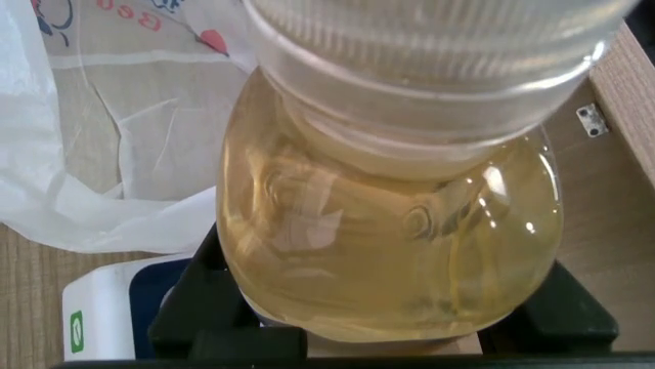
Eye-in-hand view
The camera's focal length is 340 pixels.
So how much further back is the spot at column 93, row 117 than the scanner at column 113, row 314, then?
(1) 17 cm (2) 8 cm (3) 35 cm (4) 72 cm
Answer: 2
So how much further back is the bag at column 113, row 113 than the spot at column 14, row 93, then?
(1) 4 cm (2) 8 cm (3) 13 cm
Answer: 3
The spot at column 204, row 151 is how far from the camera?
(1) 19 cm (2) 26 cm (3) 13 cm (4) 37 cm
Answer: 2
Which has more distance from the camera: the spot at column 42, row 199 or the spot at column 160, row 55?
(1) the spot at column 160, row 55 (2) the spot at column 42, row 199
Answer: 1
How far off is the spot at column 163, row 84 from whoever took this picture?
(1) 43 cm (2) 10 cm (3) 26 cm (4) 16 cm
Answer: 3
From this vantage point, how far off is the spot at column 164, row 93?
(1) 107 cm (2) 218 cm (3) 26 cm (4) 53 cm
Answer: 3
